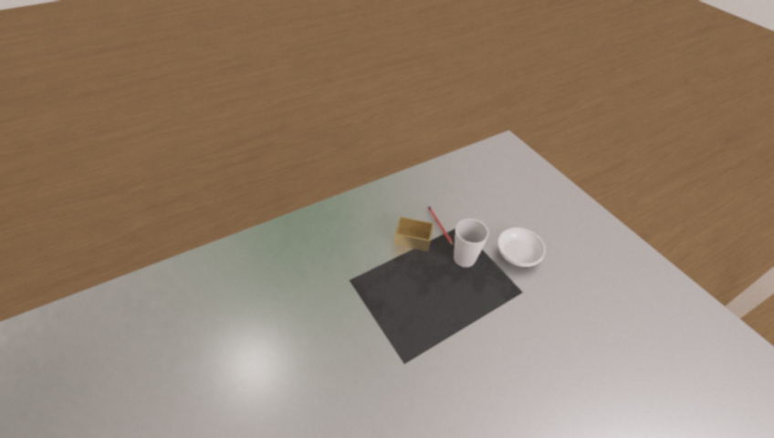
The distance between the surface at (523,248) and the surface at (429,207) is 244 mm.
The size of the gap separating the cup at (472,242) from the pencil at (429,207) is 16 mm.
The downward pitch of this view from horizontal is 49°.
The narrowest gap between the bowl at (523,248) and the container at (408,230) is 151 mm.
